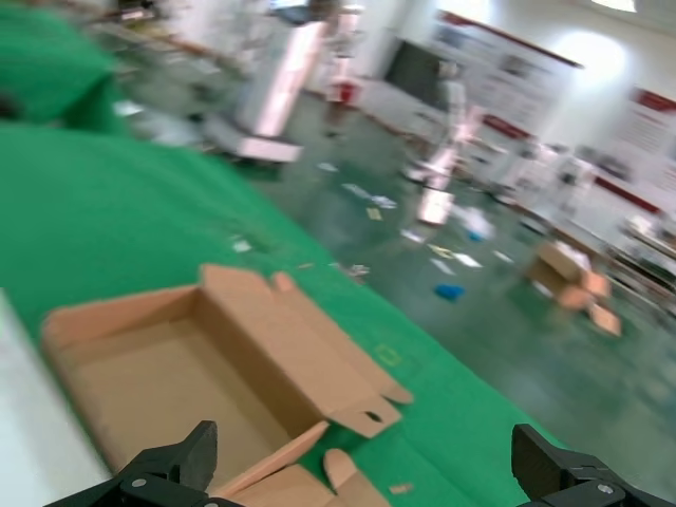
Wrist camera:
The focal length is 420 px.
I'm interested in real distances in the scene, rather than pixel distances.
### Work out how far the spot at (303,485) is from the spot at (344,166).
About 447.7 cm

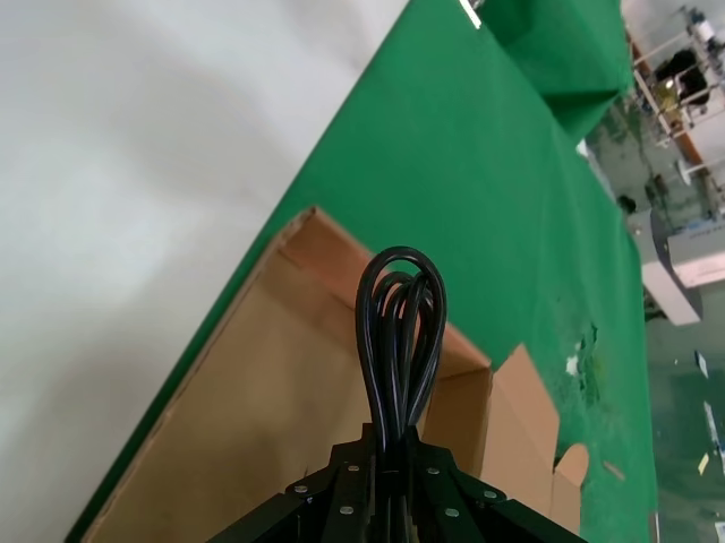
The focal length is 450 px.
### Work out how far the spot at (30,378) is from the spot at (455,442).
About 24.7 cm

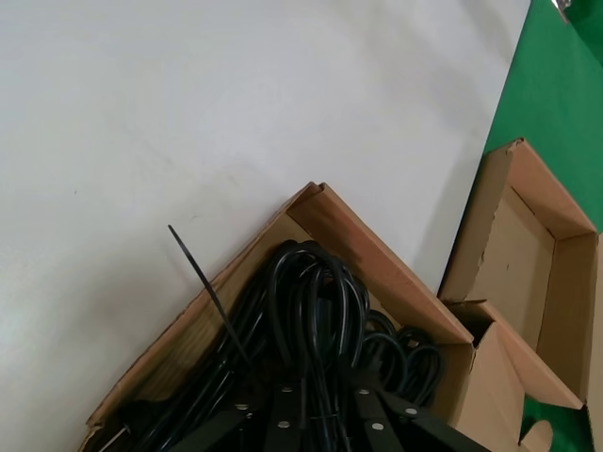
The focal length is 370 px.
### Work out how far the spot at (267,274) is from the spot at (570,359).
About 37.8 cm

